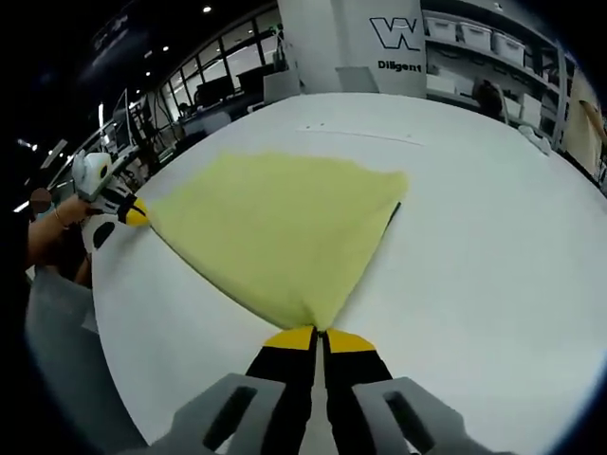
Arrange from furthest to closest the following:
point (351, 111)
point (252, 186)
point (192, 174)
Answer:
point (351, 111), point (192, 174), point (252, 186)

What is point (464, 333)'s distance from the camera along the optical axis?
0.103 metres

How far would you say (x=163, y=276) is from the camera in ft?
0.615

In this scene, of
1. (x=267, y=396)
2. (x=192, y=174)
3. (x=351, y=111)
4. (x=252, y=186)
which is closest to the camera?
(x=267, y=396)

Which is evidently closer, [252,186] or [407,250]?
[407,250]

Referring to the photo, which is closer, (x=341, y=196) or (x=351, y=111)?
(x=341, y=196)

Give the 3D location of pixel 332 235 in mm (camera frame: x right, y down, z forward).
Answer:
(16, -1, 172)

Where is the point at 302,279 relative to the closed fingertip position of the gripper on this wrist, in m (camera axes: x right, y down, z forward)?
(-0.020, -0.024, 0.021)

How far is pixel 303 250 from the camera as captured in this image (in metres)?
0.167

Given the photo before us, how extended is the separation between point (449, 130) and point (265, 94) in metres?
2.180

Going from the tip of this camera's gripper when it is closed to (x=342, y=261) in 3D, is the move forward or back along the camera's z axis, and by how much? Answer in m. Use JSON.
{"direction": "forward", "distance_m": 0.025}

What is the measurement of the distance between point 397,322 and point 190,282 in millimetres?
196

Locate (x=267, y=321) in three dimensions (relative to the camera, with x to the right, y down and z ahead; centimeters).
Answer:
(-3.5, 6.4, 13.9)

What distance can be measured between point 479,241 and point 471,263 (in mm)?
33

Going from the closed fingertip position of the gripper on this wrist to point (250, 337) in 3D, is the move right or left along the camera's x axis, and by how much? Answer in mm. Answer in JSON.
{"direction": "left", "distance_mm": 59}

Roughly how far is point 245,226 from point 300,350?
151mm

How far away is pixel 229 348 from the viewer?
5.01 inches

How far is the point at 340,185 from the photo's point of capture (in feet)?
0.732

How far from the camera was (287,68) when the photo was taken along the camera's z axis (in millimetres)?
1732

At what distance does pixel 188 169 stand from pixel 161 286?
1.205ft

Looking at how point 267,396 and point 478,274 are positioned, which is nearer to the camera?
point 267,396

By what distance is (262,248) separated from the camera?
177 millimetres

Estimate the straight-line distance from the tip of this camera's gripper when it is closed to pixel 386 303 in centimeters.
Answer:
4.3

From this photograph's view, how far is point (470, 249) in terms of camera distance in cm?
14.7

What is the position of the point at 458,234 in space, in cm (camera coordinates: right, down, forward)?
(14.3, -0.3, 16.1)

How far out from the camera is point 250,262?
0.554ft

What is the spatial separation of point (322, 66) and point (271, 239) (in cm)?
252.7
